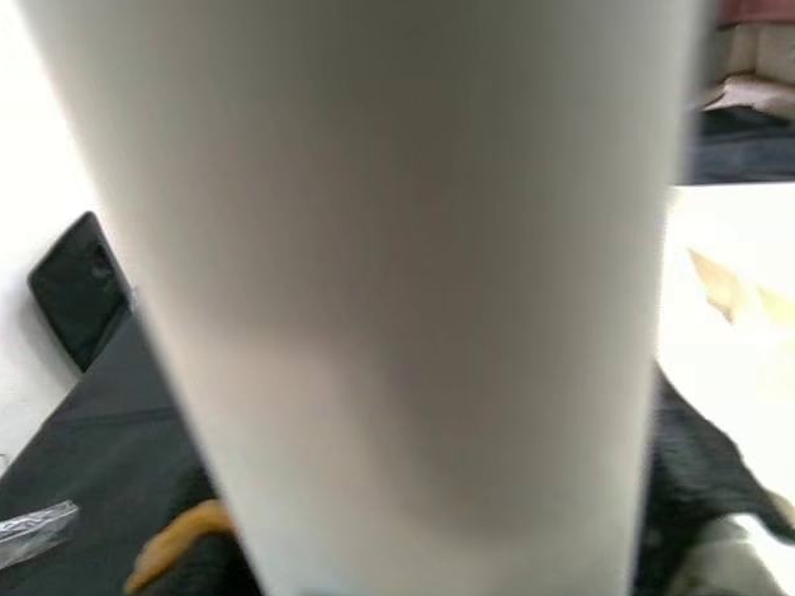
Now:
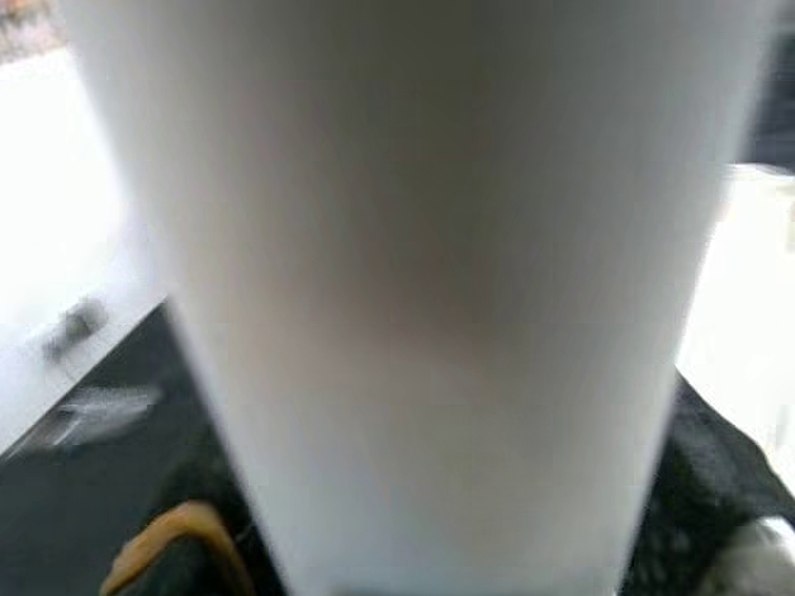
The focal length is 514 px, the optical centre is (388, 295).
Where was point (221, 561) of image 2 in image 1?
on the gripper
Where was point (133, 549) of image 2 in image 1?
on the gripper
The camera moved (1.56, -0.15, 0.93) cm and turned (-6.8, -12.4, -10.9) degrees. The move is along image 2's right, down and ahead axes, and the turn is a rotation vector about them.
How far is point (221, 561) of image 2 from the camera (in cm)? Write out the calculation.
Match in image 1: it moves with the camera, so can't triangulate
Depth by eye ~ 5.8 cm
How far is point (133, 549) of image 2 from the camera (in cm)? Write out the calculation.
Match in image 1: it moves with the camera, so can't triangulate
Depth by eye ~ 5.7 cm
